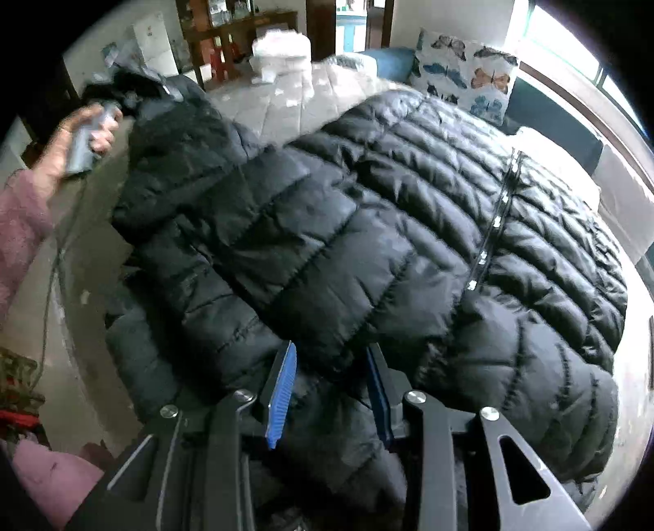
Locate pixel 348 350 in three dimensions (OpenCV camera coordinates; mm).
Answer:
(10, 33, 114)

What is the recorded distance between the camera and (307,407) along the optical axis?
10.6cm

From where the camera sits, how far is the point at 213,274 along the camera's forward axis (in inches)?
5.02

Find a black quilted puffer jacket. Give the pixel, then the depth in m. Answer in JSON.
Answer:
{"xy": [368, 229], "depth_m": 0.145}

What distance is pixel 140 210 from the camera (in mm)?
136

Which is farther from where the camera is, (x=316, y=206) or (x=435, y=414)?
(x=316, y=206)

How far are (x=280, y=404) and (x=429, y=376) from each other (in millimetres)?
70

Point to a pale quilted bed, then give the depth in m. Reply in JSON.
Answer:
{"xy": [286, 98], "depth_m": 0.338}

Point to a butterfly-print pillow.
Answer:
(466, 70)

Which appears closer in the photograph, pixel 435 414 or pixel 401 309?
pixel 435 414

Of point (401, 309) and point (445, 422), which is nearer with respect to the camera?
point (445, 422)

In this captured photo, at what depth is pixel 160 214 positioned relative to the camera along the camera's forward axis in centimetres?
13.8

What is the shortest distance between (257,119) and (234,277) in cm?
29.6

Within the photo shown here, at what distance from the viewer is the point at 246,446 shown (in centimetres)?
6.2

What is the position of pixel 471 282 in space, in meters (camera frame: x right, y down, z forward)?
(0.104, 0.002, 0.159)

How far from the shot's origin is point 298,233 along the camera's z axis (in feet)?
0.448

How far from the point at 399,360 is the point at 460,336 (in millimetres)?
34

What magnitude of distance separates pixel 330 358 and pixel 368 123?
8.16 inches

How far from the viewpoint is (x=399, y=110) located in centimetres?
22.2

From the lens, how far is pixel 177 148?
0.156 m
